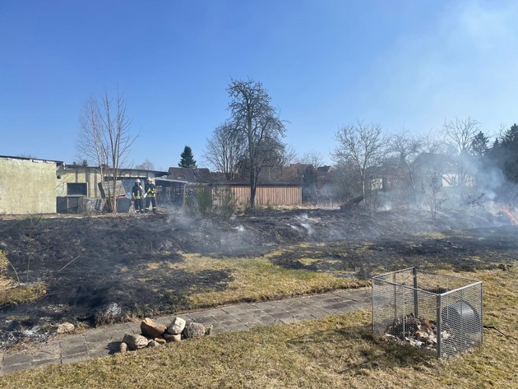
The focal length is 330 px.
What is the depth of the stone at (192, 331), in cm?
453.1
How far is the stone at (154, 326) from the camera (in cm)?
441.4
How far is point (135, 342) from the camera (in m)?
4.160
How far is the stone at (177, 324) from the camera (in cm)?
445.7
